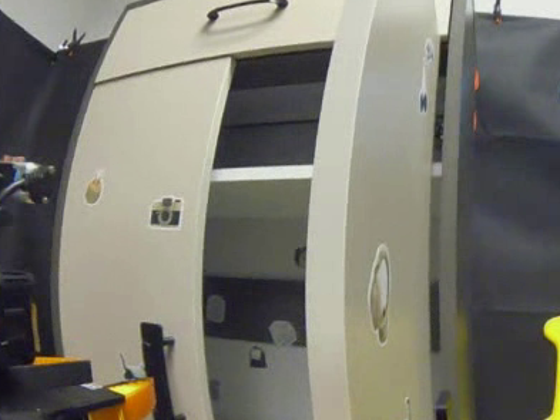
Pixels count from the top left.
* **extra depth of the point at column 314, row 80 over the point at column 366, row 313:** 17.9cm
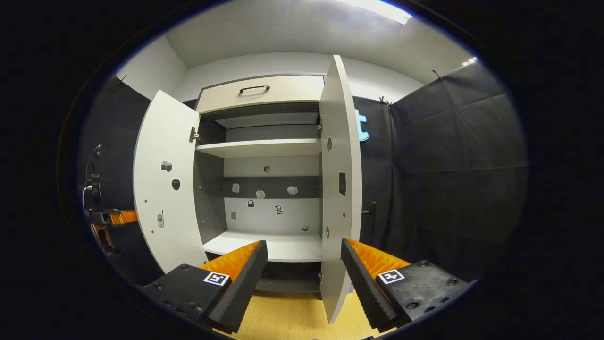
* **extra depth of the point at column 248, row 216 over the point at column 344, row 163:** 22.3cm
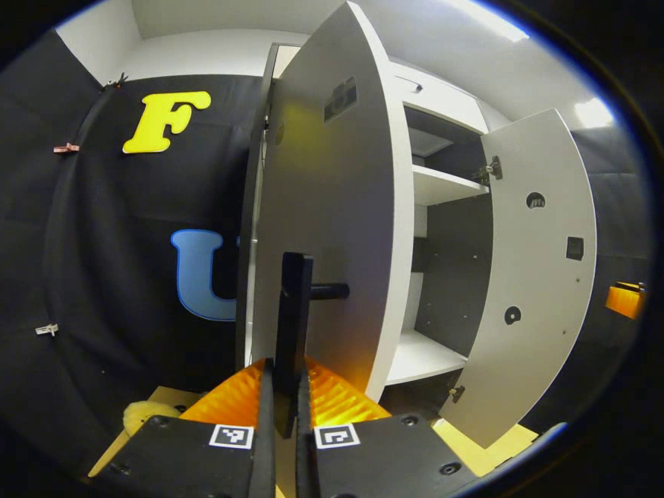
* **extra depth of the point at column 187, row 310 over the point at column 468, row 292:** 9.1cm
